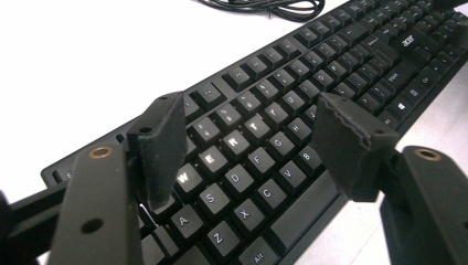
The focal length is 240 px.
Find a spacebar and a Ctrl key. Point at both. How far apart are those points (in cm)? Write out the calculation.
Spacebar: pixel (286, 231), depth: about 13.3 cm
Ctrl key: pixel (258, 254), depth: about 12.6 cm
Difference across the image: about 1.9 cm
Depth difference = 13.3 - 12.6 = 0.7 cm
Total distance = sqrt(difference across the image^2 + depth difference^2) = sqrt(1.9^2 + 0.7^2) = 2.0 cm
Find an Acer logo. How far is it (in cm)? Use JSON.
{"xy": [408, 41], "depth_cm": 24.2}
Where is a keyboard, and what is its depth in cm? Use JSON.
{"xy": [255, 201], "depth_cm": 14.1}
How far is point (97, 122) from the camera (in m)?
0.170
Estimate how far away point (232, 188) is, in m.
0.140
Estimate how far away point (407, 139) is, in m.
0.201
